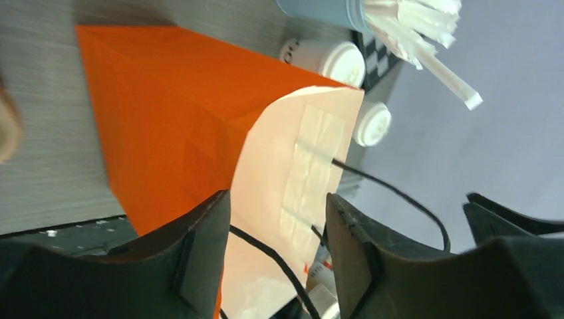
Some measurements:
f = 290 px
How far into the scene is the surface at [439, 92], counting from the camera?
Answer:
73.7cm
Which of the two, the surface at [195, 16] or the surface at [477, 36], is further from the camera?
Answer:
the surface at [477, 36]
Depth estimate for the surface at [86, 127], please.
Answer:
33.7cm
